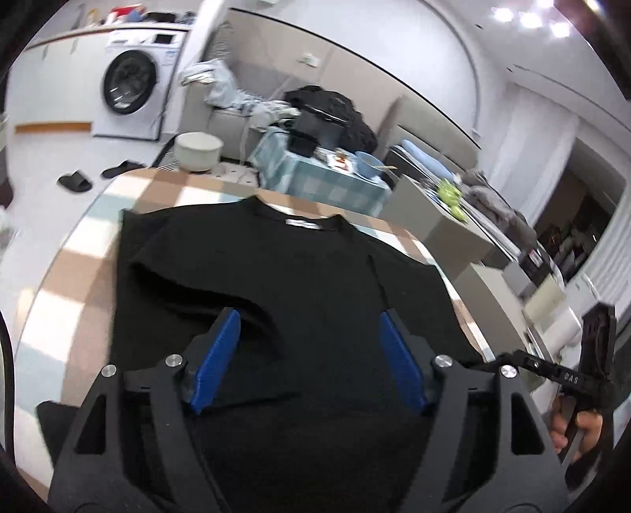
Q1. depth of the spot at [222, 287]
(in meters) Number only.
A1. 0.266

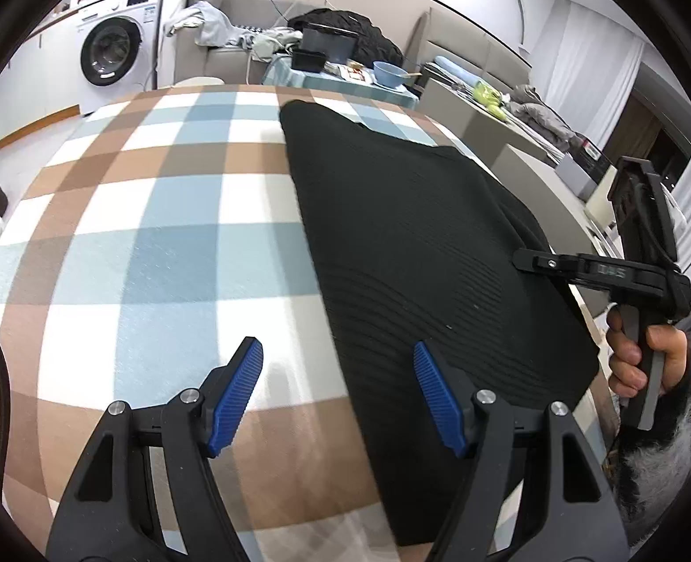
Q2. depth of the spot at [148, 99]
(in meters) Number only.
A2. 0.291

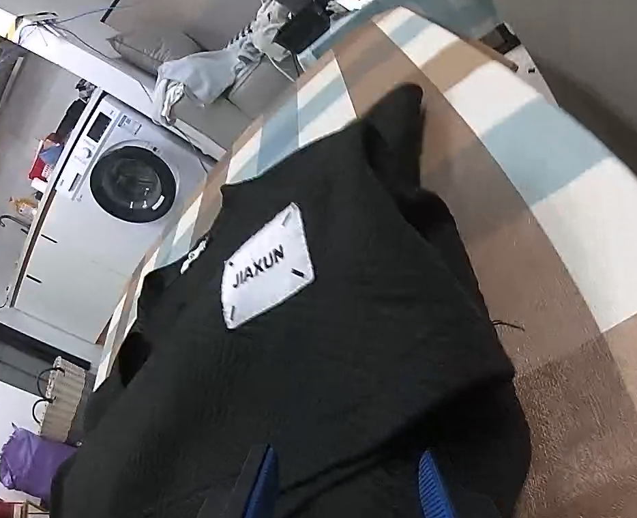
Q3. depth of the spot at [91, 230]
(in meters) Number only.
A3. 2.474

